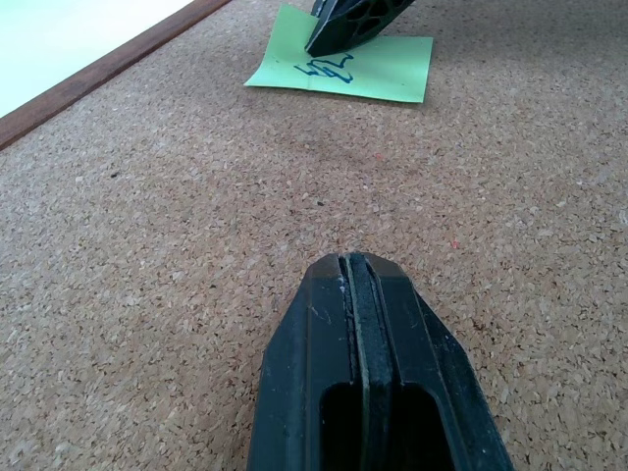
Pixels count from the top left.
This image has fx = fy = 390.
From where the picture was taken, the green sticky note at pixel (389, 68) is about 0.171 m away.
